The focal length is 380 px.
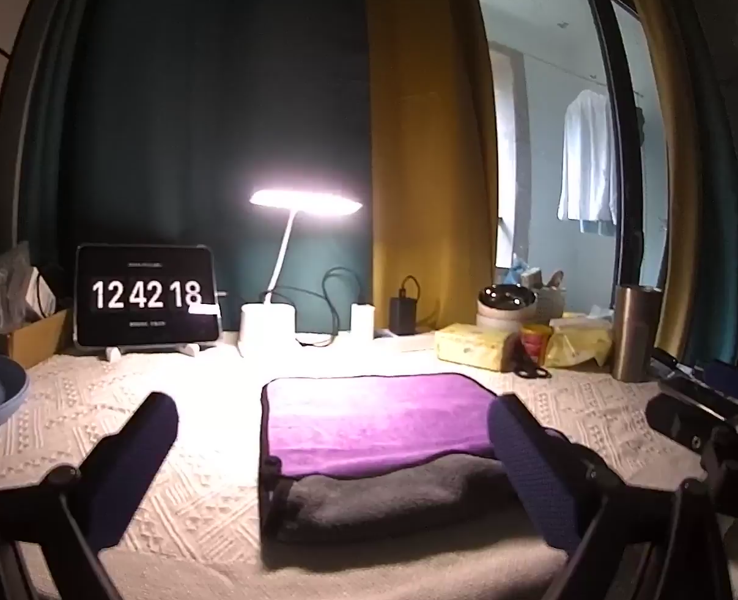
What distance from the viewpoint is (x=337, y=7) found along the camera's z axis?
580 millimetres

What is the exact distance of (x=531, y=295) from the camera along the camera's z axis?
699 mm

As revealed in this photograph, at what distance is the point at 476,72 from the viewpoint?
0.658 metres

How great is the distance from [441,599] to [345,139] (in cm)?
68.2

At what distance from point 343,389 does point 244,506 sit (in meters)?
0.251

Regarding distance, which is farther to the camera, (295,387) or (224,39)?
(224,39)

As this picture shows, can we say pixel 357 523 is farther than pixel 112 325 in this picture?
No

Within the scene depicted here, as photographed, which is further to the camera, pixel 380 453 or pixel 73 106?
pixel 73 106

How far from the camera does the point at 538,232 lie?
243.7 cm

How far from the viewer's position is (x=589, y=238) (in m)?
2.232

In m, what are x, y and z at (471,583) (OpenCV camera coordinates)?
(0.069, 0.175, 0.178)

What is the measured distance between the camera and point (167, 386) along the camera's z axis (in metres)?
0.423

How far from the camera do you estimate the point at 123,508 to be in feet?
0.217

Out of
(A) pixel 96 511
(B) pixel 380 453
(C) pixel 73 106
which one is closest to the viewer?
(A) pixel 96 511

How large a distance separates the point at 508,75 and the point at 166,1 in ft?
8.227

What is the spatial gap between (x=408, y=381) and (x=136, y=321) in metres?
0.436

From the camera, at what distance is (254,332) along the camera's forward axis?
2.004 ft

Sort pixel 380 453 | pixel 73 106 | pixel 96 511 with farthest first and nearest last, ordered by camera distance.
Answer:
pixel 73 106 → pixel 380 453 → pixel 96 511

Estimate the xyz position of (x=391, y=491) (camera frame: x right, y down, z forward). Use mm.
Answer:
(19, 141, 251)

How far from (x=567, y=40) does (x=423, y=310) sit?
9.274 ft

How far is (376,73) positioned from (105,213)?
0.586 m

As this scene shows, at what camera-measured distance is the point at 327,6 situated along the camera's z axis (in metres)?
0.575

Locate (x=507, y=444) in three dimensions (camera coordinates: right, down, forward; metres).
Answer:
(0.042, 0.043, 0.101)
